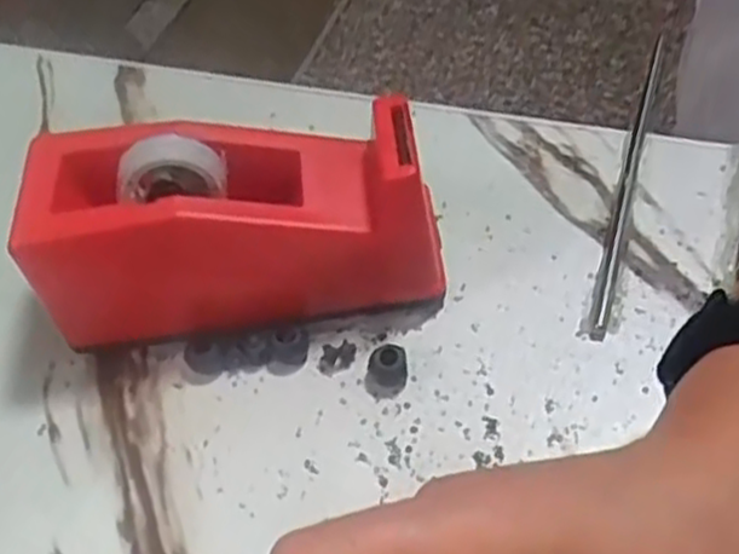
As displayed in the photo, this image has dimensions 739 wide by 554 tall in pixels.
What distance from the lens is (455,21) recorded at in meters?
1.504

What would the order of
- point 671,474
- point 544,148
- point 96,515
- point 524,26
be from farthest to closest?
1. point 524,26
2. point 544,148
3. point 96,515
4. point 671,474

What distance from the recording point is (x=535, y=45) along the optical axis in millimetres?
1448

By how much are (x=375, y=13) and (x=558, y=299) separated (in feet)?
4.111

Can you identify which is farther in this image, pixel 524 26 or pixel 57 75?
pixel 524 26

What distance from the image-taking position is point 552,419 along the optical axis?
31.5 centimetres

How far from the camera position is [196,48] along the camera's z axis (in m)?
1.400

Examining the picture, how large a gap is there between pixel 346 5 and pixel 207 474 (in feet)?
4.294

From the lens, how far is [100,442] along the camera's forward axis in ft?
1.085

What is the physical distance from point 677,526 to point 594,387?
0.130 metres

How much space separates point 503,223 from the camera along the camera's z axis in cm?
37.2

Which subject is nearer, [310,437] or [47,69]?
[310,437]

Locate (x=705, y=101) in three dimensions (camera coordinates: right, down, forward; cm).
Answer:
(29.0, -15.2, 75.0)

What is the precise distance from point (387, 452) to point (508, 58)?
1231mm

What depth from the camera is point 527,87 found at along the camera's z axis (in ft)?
4.653

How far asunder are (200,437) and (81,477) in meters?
0.044

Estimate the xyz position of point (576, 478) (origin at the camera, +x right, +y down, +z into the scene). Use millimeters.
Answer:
(47, 46, 200)

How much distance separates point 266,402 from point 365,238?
7.2 centimetres

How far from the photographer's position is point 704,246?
0.355 metres

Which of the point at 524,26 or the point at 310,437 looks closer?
the point at 310,437

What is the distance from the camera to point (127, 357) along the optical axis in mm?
352

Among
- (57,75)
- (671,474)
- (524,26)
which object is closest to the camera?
(671,474)

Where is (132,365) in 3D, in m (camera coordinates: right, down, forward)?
(-0.093, 0.035, 0.349)
